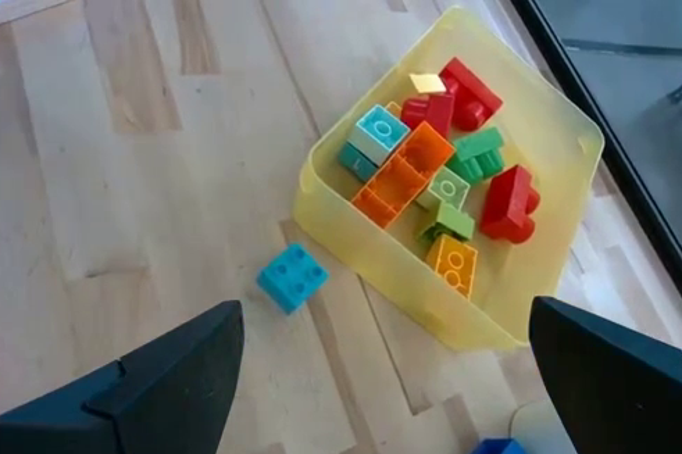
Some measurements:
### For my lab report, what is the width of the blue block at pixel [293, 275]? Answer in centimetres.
3.5 cm

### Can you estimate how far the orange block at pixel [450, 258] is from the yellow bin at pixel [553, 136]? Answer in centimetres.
19.2 cm

